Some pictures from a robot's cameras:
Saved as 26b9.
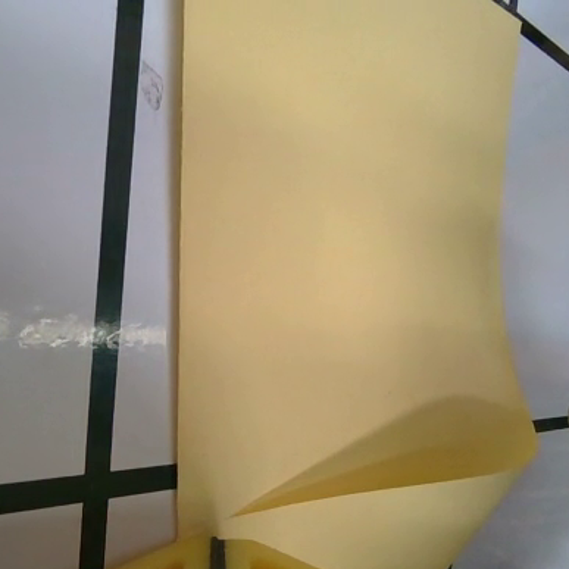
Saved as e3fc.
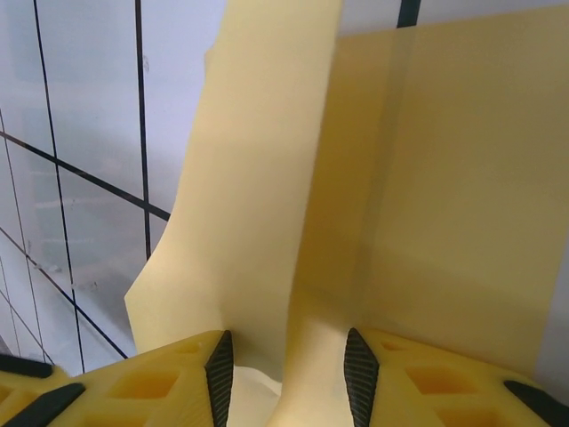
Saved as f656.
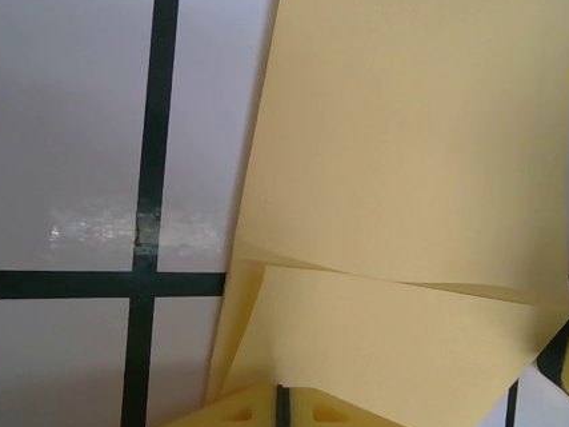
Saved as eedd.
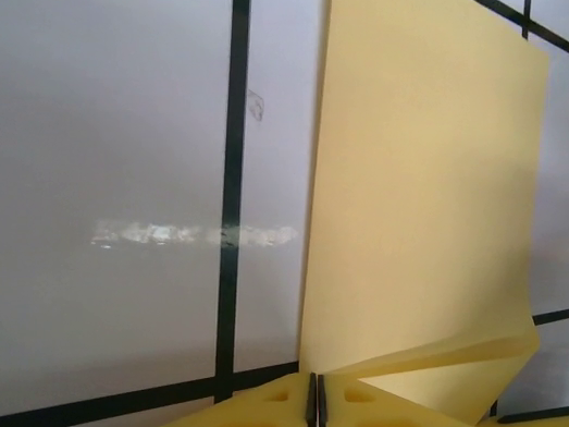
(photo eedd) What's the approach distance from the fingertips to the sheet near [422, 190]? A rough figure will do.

4 cm.

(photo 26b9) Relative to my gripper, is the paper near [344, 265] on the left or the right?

Right.

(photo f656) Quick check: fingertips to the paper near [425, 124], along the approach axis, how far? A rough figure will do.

4 cm.

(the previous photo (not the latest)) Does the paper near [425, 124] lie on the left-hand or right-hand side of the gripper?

Right.

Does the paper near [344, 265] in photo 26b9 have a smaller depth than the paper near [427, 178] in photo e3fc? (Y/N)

N.

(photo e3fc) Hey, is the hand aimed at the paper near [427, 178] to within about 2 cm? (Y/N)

N.

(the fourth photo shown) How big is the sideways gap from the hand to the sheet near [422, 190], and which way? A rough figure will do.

3 cm to the right.

